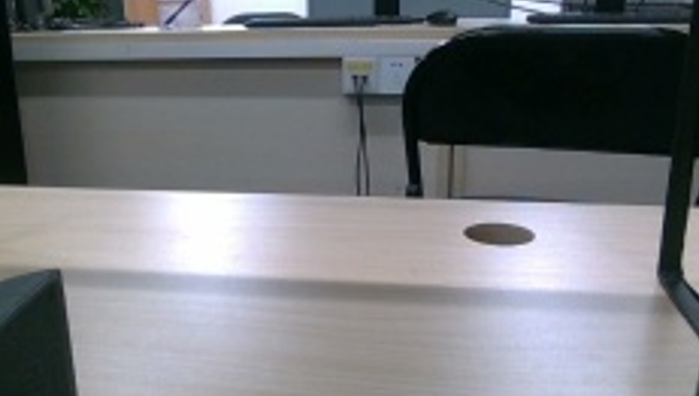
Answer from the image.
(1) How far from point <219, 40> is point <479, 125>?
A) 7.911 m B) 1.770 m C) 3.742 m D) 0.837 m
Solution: D
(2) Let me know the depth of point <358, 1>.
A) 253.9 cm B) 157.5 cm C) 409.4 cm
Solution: C
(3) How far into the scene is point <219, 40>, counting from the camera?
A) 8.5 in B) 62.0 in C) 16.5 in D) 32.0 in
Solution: B
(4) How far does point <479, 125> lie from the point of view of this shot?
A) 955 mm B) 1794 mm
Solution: A
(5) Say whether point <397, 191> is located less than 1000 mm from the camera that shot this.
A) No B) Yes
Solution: A
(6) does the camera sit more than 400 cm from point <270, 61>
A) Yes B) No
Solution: B
